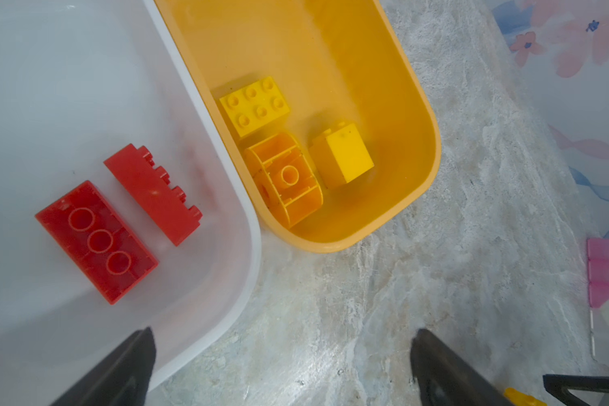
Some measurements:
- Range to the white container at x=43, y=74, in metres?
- Roughly 0.18 metres.
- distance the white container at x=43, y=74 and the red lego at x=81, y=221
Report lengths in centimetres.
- Best guess: 10 centimetres.
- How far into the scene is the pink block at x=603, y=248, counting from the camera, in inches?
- 14 inches, roughly.
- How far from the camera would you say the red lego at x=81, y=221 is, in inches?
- Depth: 6 inches.
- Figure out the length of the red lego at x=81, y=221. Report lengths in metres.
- 0.06 metres.
